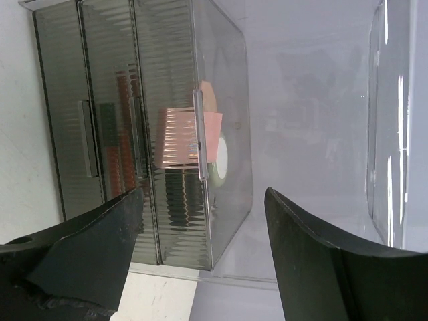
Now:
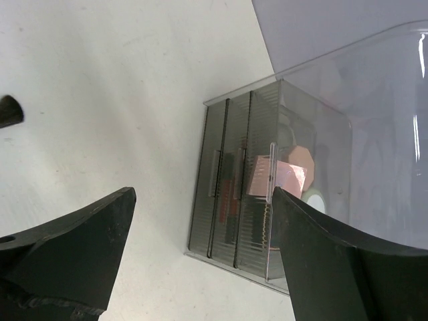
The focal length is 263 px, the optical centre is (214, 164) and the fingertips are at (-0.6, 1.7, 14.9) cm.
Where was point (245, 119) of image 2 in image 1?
[126, 44]
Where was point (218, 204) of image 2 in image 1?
[107, 187]
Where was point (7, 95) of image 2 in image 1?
out of view
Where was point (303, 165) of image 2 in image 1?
[210, 107]
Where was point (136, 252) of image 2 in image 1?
out of view
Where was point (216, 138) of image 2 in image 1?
[73, 77]
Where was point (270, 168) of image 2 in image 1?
[197, 131]
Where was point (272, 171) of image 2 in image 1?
[201, 134]
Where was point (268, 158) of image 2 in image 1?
[187, 113]
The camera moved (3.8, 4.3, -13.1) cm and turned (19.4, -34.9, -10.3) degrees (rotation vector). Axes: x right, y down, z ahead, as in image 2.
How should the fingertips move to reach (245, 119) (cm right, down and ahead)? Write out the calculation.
In image 1: (126, 44)
Lens distortion: small
Without the rotation = (126, 44) rotated by (-19.4, 34.9, 10.3) degrees = (306, 144)
Disparity in x = 306 - 245 = 61 px
Pixels from centre = 306 - 214 = 92 px
Depth = (focal length × move right - pixels from centre × move ahead) / disparity = (263 × 3.8 - 92 × (-13.1)) / 61 = (999.4 - (-1205.2)) / 61 = 2204.6 / 61 = 36.1 cm
Right of the camera = (x - centre x) × depth / focal length = (245 - 214) × 36.1 / 263 = 4.3 cm
Down from the camera = (y - centre y) × depth / focal length = (119 - 164) × 36.1 / 263 = -6.2 cm
From the fingertips = (right, down, depth) - fingertips = (4.3, -6.2, 36.1) - (-0.6, 1.7, 14.9) = (4.9, -7.9, 21.2) cm
Between the fingers? no
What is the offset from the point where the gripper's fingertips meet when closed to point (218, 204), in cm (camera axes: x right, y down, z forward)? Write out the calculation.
In image 1: (107, 187)
Lens distortion: small
Without the rotation = (107, 187) rotated by (-19.4, 34.9, 10.3) degrees = (261, 275)
Disparity in y = 275 - 204 = 71 px
Pixels from centre = 275 - 164 = 111 px
Depth = (focal length × move down - pixels from centre × move ahead) / disparity = (263 × 4.3 - 111 × (-13.1)) / 71 = (1130.9 - (-1454.1)) / 71 = 2585 / 71 = 36.4 cm
Right of the camera = (x - centre x) × depth / focal length = (218 - 214) × 36.4 / 263 = 0.6 cm
Down from the camera = (y - centre y) × depth / focal length = (204 - 164) × 36.4 / 263 = 5.5 cm
From the fingertips = (right, down, depth) - fingertips = (0.6, 5.5, 36.4) - (-0.6, 1.7, 14.9) = (1.2, 3.8, 21.5) cm
Between the fingers? no
